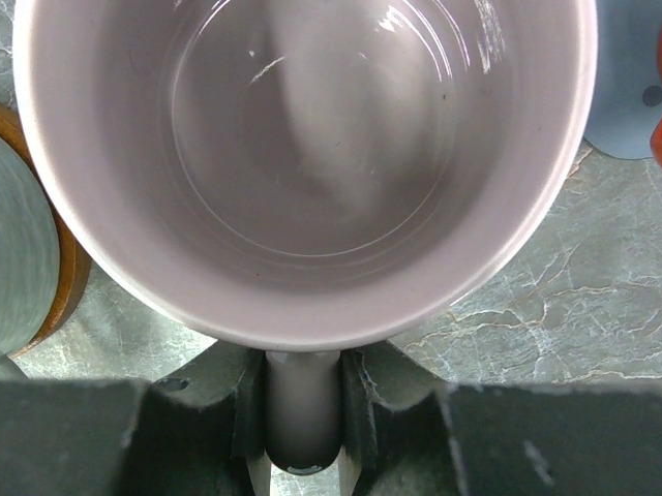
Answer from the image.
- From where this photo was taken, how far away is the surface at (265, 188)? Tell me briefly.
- It's roughly 13.9 cm from the lens.
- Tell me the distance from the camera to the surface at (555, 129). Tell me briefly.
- Roughly 7.7 cm from the viewpoint.
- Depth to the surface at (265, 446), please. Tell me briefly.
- The camera is 10.0 cm from the surface at (265, 446).
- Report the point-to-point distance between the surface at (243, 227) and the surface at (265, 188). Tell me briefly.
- They're about 1.6 cm apart.
